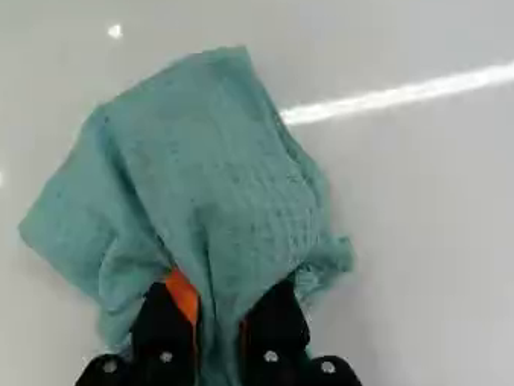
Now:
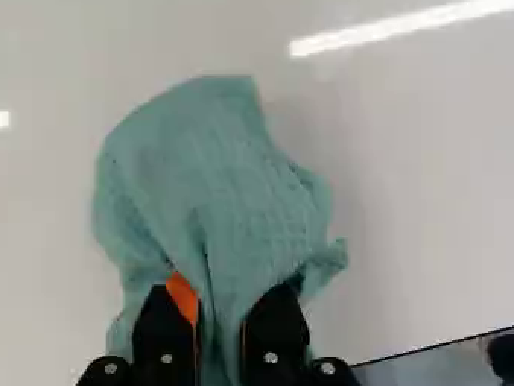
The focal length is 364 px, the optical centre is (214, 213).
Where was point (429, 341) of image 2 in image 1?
out of view
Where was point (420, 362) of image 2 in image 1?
out of view
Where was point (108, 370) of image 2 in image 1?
on the gripper
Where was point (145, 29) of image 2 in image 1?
[117, 93]
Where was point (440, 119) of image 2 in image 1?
[480, 205]
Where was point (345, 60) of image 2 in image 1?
[359, 132]
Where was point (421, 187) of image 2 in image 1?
[467, 292]
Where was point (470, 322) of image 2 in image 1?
out of view
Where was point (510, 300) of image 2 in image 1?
out of view
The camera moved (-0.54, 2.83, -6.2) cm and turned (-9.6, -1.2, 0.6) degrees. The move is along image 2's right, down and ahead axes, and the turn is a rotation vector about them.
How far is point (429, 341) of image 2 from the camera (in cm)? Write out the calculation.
Match in image 1: out of view, so can't triangulate
Estimated depth: about 26.5 cm
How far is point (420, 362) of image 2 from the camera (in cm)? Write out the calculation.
Match in image 1: out of view, so can't triangulate
Estimated depth: about 100.6 cm
